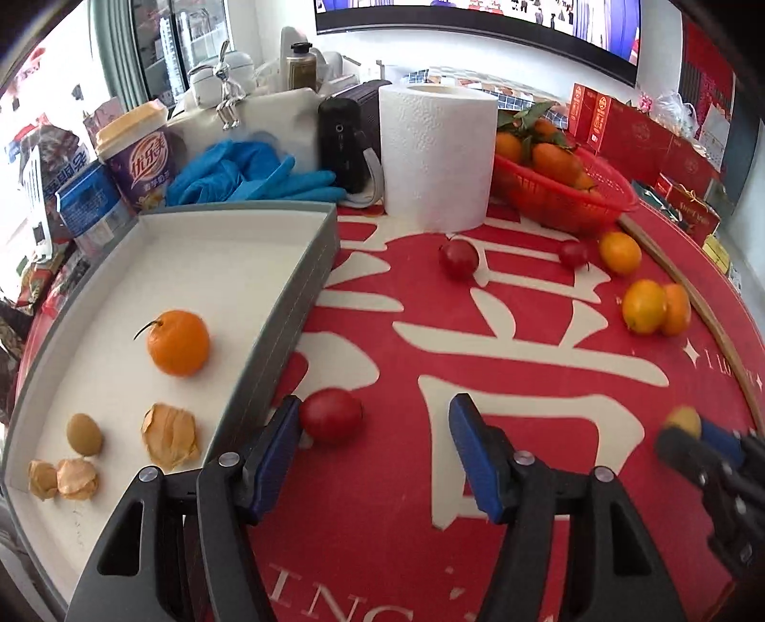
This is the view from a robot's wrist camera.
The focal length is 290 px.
If the left and right halves of the photo were swapped, would the mandarin at (178, 342) end up in the right half? Yes.
Which border of the frame, left or right, lies nearest the mandarin at (178, 342)? Left.
If this picture were rotated 90 degrees counterclockwise, which of the red cherry tomato at (330, 414) or the paper roll would be further left? The paper roll.
